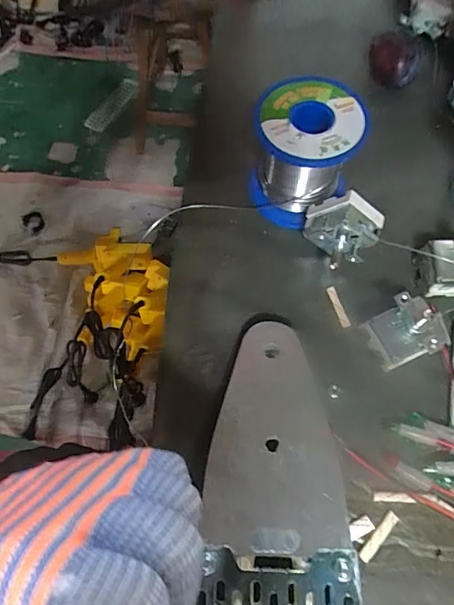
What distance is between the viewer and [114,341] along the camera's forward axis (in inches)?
34.25

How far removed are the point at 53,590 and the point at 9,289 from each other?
1.139 m

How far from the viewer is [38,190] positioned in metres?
1.213

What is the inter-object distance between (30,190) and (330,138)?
46.98 inches

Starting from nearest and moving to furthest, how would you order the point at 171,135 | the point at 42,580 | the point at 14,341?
the point at 42,580, the point at 14,341, the point at 171,135

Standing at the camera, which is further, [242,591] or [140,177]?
[140,177]

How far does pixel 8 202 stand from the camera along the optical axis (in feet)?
4.044

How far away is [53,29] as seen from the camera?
1.738 metres

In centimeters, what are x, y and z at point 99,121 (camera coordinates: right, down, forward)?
(-40.1, -56.9, 135.5)

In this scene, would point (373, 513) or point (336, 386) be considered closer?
point (373, 513)

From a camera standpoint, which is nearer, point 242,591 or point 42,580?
point 42,580

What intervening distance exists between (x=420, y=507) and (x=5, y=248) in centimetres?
121.9

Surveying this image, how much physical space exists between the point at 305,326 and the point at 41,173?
124.1 centimetres

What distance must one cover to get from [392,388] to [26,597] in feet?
0.672

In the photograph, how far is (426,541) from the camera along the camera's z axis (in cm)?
22.0

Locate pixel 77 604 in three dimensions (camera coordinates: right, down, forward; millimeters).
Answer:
(-37, 75, 107)

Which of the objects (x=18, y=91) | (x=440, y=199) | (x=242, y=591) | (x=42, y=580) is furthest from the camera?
(x=18, y=91)

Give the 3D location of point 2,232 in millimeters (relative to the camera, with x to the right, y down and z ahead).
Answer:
(-625, -195, 1200)

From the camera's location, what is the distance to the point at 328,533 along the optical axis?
0.201m

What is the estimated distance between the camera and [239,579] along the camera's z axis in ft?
0.639

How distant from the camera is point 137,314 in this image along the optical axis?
1004 mm

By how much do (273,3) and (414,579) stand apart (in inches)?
17.88

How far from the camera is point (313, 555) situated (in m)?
0.197
